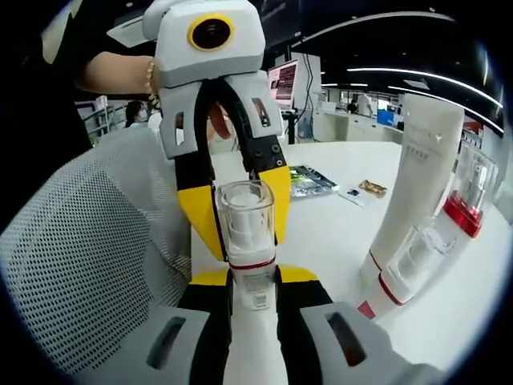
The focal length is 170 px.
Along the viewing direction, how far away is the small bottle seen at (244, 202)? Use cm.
8.2 centimetres
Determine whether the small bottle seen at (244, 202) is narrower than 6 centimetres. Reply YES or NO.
YES
